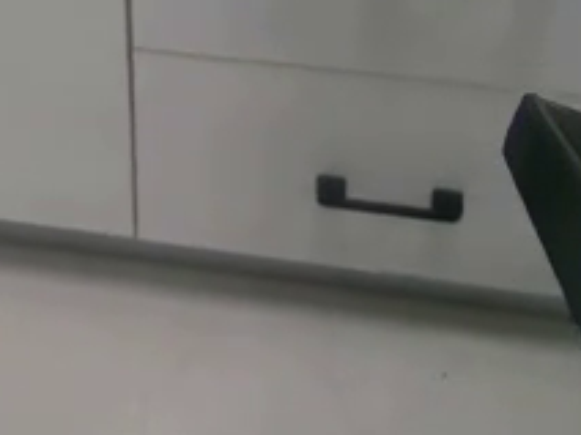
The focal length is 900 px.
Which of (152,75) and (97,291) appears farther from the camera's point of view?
(97,291)

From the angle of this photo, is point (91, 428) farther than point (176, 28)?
Yes

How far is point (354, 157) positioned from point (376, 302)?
0.783 feet

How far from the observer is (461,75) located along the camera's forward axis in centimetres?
56.3

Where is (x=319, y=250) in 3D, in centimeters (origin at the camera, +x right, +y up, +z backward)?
(1.8, -2.6, -71.9)

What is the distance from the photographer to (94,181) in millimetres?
655

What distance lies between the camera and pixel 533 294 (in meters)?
0.814

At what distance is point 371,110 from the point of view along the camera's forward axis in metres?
0.588

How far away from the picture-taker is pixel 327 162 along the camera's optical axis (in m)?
0.631

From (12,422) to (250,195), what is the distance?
0.896 ft

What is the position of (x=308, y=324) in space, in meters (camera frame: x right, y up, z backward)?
(0.011, -0.094, -0.803)

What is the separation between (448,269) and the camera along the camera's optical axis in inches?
28.83

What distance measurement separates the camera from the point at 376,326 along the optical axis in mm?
815

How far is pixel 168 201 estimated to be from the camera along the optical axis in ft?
2.201

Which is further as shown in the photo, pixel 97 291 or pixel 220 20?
pixel 97 291

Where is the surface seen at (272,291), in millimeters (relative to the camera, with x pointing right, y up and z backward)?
(-21, -67, -817)

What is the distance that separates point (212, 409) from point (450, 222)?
0.822 feet

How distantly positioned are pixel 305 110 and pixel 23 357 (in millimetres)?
338

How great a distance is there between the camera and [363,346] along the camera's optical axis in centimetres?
80.2

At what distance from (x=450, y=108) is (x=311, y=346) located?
28.7 centimetres

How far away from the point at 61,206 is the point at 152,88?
6.31 inches
